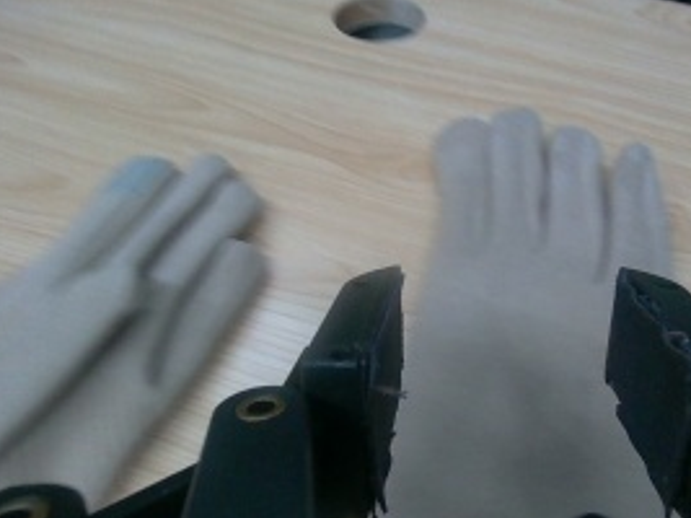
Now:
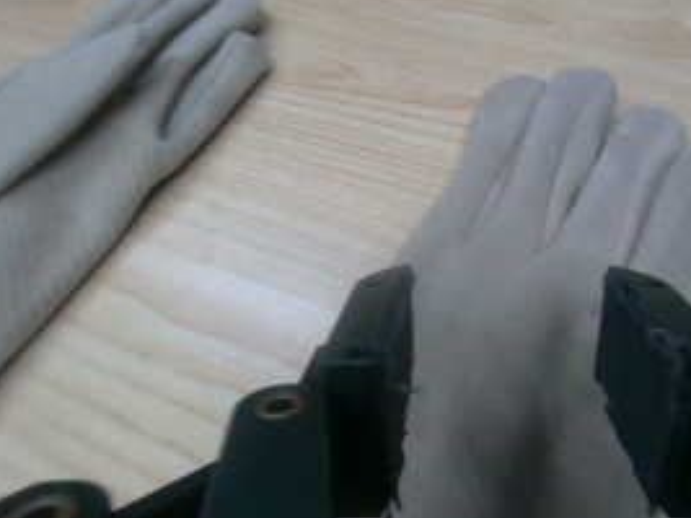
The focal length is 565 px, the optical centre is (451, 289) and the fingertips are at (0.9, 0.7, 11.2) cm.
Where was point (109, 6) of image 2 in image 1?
[95, 214]
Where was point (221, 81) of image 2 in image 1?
[215, 304]
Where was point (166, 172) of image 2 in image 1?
[158, 414]
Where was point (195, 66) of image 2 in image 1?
[188, 285]
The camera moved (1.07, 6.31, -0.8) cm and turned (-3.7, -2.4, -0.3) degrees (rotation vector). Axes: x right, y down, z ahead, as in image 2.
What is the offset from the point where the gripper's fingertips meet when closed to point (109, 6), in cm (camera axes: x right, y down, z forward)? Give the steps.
In image 1: (95, 214)
Lens distortion: small
With the camera's turn undone = (95, 214) rotated by (3.7, 2.4, 0.3) degrees = (124, 177)
Disparity in y = 177 - 6 = 171 px
Pixels from centre = 177 - 289 = -112 px
Depth = (focal length · move down - pixels from centre · move ahead) / disparity = (565 · 6.31 - (-112) · (-0.8)) / 171 = (3565.15 - 89.6) / 171 = 3475.55 / 171 = 20.3 cm
Right of the camera ≈ -12.4 cm
Down from the camera ≈ -10.2 cm
Offset = (right, down, depth) - fingertips = (-12.4, -10.2, 20.3) - (0.9, 0.7, 11.2) = (-13.3, -10.9, 9.1) cm
Would closing now pinch that exact spot? no
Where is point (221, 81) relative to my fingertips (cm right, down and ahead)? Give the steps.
In image 1: (215, 304)
Lens distortion: small
With the camera's turn undone = (215, 304) rotated by (3.7, 2.4, 0.3) degrees = (242, 266)
Disparity in y = 266 - 81 = 185 px
Pixels from centre = 266 - 289 = -23 px
Depth = (focal length · move down - pixels from centre · move ahead) / disparity = (565 · 6.31 - (-23) · (-0.8)) / 185 = (3565.15 - 18.4) / 185 = 3546.75 / 185 = 19.2 cm
Right of the camera = (x - centre x) · depth / focal length = (221 - 451) · 19.2 / 565 = -7.8 cm
Down from the camera = (y - centre y) · depth / focal length = (81 - 289) · 19.2 / 565 = -7.1 cm
Offset = (right, down, depth) - fingertips = (-7.8, -7.1, 19.2) - (0.9, 0.7, 11.2) = (-8.7, -7.8, 8.0) cm
Would closing now pinch that exact spot? no
